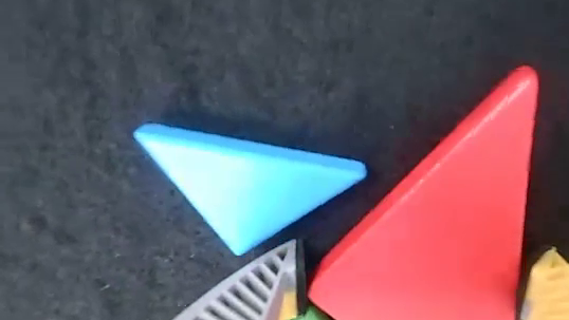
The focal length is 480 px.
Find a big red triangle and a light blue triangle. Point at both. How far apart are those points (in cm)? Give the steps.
Big red triangle: pixel (443, 240), depth ≈ 10.5 cm
Light blue triangle: pixel (250, 184), depth ≈ 9.7 cm
Offset across the image ≈ 4.3 cm
Depth offset = 10.5 − 9.7 = 0.8 cm
Straight-line distance = √(offset across the image² + depth offset²) = √(4.3² + 0.8²) = 4.4 cm
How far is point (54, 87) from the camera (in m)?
0.096
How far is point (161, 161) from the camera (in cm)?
9.5
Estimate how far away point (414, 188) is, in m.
0.100
